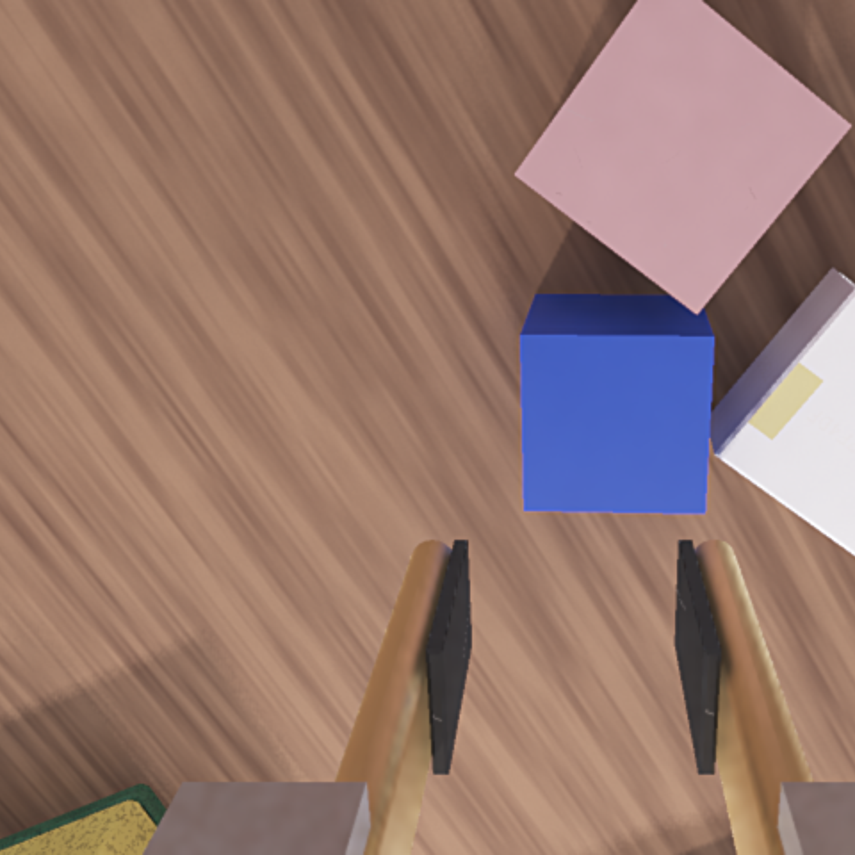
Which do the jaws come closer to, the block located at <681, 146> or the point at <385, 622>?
The block located at <681, 146>.
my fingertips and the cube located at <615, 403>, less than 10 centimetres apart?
Yes.
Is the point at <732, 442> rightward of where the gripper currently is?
Yes.
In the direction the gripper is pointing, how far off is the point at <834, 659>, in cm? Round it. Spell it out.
Ten centimetres.
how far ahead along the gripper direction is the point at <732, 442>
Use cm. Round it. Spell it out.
Seven centimetres.
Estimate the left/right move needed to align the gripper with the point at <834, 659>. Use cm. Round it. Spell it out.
Right by seven centimetres.
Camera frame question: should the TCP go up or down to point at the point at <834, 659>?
Down.
